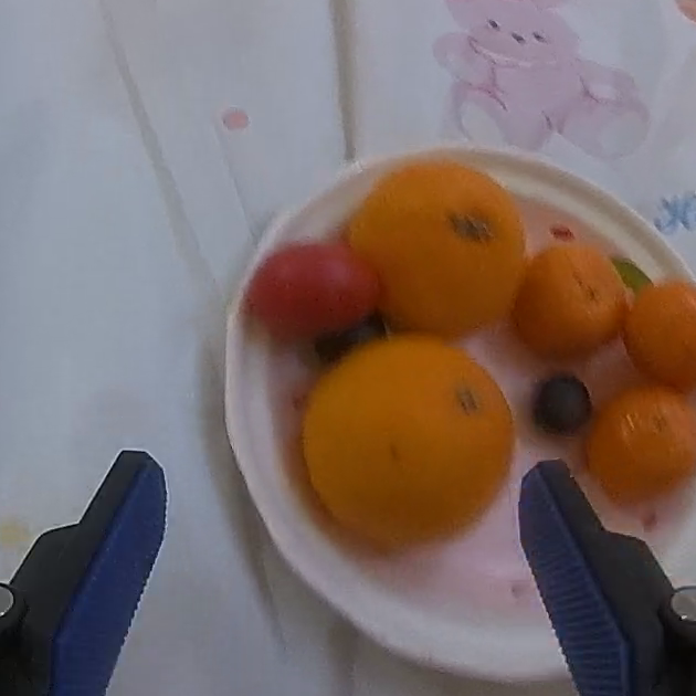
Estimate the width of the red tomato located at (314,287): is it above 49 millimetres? No
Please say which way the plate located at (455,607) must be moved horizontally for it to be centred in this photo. left
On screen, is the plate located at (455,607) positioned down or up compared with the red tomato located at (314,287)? down
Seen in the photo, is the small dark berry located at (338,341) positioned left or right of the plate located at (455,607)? left
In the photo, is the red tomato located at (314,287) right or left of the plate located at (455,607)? left
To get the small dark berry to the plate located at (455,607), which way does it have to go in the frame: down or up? down
